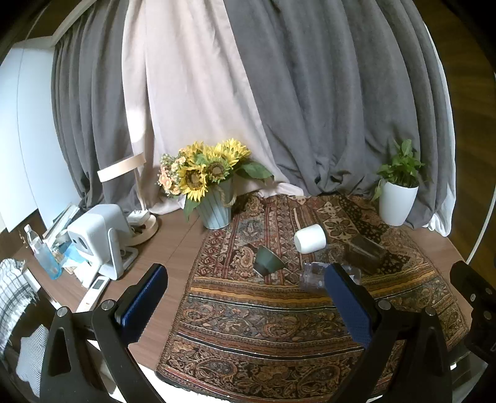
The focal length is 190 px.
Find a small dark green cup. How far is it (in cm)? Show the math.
Location: (267, 262)
Edges: (257, 272), (274, 253)
Span in the image = √((274 − 257)² + (272 − 253)²) = 25 px
True span ≈ 5.6 cm
Depth = focal length × true span ÷ span in the image = 190 × 5.6 ÷ 25 = 42.6 cm
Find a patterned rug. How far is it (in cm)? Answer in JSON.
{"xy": [248, 338], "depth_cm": 28.9}
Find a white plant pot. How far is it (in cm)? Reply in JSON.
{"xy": [396, 199], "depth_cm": 44.1}
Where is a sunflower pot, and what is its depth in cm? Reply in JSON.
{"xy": [214, 214], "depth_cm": 58.5}
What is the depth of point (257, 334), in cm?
29.4
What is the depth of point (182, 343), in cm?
28.0
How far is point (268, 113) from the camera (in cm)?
56.5
